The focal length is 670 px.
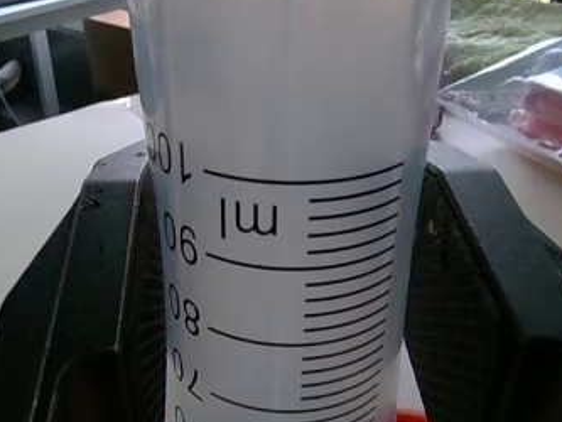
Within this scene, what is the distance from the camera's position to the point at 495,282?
6.6cm

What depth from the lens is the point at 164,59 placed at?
69 millimetres

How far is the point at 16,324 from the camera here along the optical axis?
0.06 meters

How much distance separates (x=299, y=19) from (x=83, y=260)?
3.2cm

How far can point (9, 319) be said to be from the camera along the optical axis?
6.2 centimetres

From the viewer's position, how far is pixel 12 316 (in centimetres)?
6.2

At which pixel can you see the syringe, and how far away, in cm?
(284,157), 6.8 cm

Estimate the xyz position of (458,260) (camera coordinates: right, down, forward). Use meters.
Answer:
(0.018, 0.005, 0.071)

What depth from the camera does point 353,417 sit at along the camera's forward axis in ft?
0.29

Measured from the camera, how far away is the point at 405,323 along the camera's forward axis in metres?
0.09

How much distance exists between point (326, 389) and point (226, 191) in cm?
2.8

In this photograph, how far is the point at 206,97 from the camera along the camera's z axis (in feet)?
0.22

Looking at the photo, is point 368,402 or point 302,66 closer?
point 302,66

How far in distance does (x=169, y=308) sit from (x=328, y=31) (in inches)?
1.60

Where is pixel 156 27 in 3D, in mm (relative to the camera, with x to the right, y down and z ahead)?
(-13, -19, 68)
